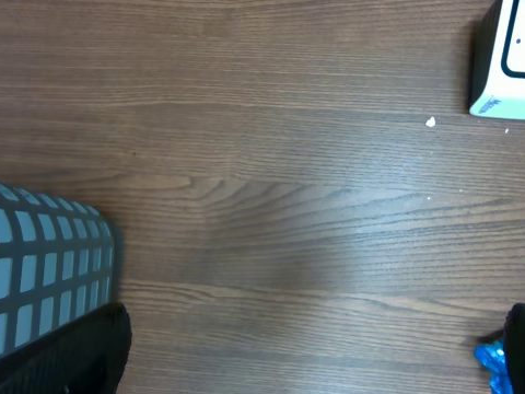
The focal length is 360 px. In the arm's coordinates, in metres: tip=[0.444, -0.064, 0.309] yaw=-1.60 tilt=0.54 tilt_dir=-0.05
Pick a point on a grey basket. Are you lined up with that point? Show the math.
Grey basket: pixel (39, 251)
Where the gripper would land: (307, 252)
Offset right in the picture: about -0.195 m
Offset up in the picture: about 0.008 m
Picture right, in the arm's axes = (cos(yaw), sin(yaw)) = (cos(-1.60), sin(-1.60)) = (-0.029, -1.000)
Picture up, in the arm's axes = (-sin(yaw), cos(yaw)) = (1.000, -0.029)
Move = offset right * picture right + offset up * picture up = -0.195 * (-0.029, -1.000) + 0.008 * (1.000, -0.029) = (0.014, 0.195) m
Goal = tip + move = (0.444, -0.064) + (0.014, 0.195) = (0.458, 0.131) m
Distance to move = sqrt(0.014^2 + 0.195^2) = 0.196 m
Lined up (within 0.02 m)? 0.196 >= 0.02, so no
